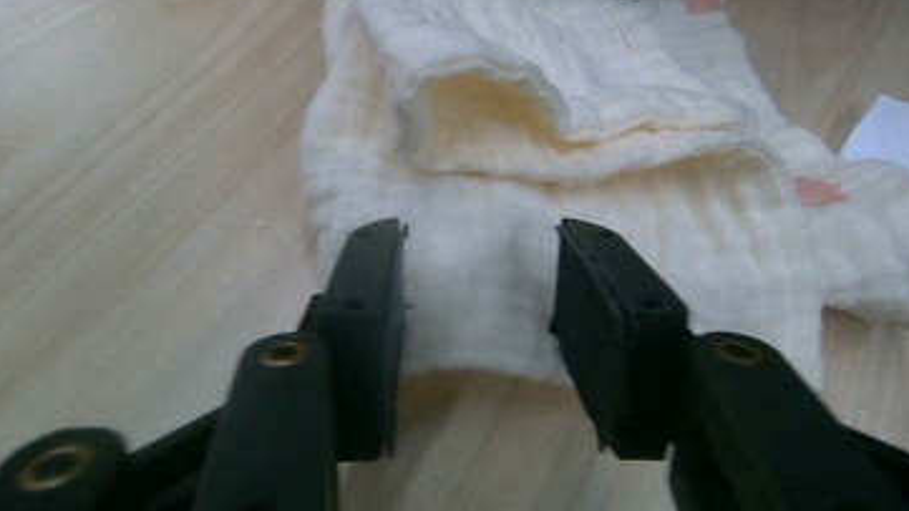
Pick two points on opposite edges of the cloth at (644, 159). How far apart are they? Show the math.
Physical size: about 14.6 cm
Edges: (303, 159), (842, 159)
Apparent size = 842 - 303 = 539 px
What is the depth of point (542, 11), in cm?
17.9
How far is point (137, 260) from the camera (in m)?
0.127
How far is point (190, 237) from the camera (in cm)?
13.2
